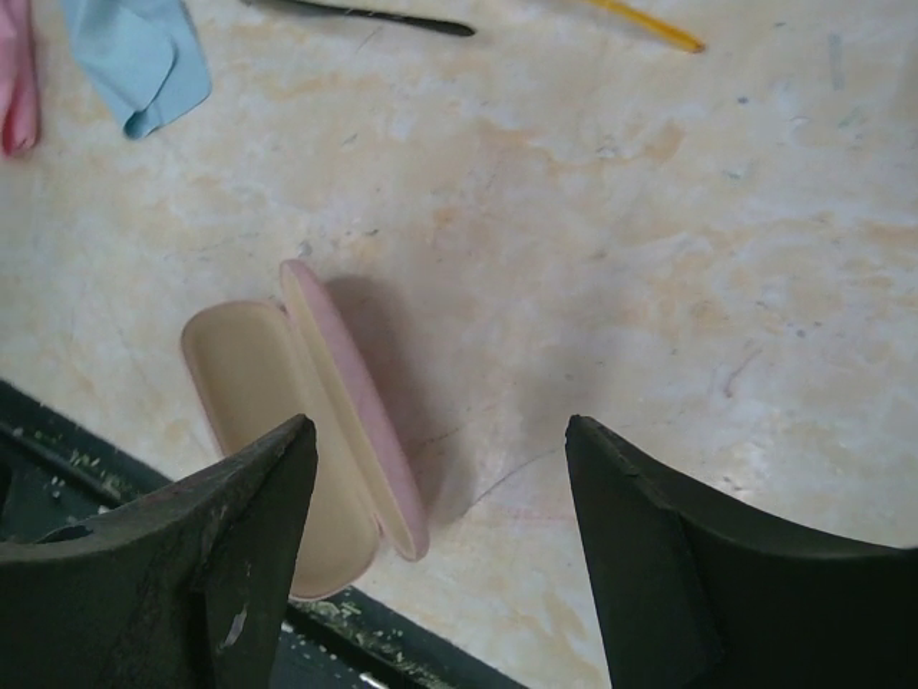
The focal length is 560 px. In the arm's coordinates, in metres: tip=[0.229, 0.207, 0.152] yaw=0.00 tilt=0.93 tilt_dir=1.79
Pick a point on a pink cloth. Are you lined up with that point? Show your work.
Pink cloth: pixel (26, 92)
Spot straight below the gripper: (527, 397)
Error right in the picture ≈ -0.326 m
Error up in the picture ≈ 0.192 m
Picture right, in the arm's axes = (cos(yaw), sin(yaw)) = (cos(0.00), sin(0.00)) = (1.000, 0.000)
Picture up, in the arm's axes = (-sin(yaw), cos(yaw)) = (0.000, 1.000)
Move = error right × picture right + error up × picture up = -0.326 × (1.000, 0.000) + 0.192 × (0.000, 1.000) = (-0.326, 0.192) m
New position = tip + move = (0.229, 0.207) + (-0.326, 0.192) = (-0.097, 0.399) m
Length of the move = √((-0.326)² + 0.192²) = 0.378 m
Lined up (within 0.02 m)? 0.378 ≥ 0.02, so no
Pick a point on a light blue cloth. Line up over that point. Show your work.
Light blue cloth: pixel (135, 49)
Spot straight below the gripper: (527, 397)
Error right in the picture ≈ -0.242 m
Error up in the picture ≈ 0.210 m
Picture right, in the arm's axes = (cos(yaw), sin(yaw)) = (cos(0.00), sin(0.00)) = (1.000, 0.000)
Picture up, in the arm's axes = (-sin(yaw), cos(yaw)) = (0.000, 1.000)
Move = error right × picture right + error up × picture up = -0.242 × (1.000, 0.000) + 0.210 × (0.000, 1.000) = (-0.242, 0.210) m
New position = tip + move = (0.229, 0.207) + (-0.242, 0.210) = (-0.013, 0.417) m
Length of the move = √((-0.242)² + 0.210²) = 0.320 m
Lined up before the move (within 0.02 m)? 0.320 ≥ 0.02, so no
